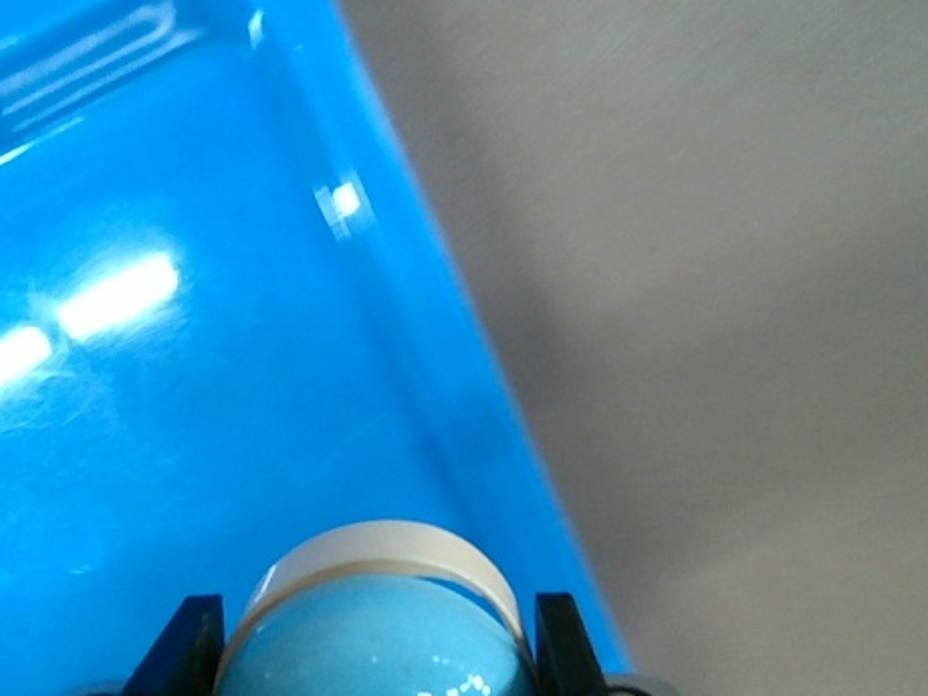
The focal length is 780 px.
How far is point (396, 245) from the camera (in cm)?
17.4
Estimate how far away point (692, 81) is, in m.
0.194
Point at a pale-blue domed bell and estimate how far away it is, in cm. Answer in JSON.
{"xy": [376, 688], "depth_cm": 11.4}
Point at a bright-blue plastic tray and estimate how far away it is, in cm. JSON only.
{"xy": [21, 339], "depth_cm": 21.7}
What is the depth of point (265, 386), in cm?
21.4
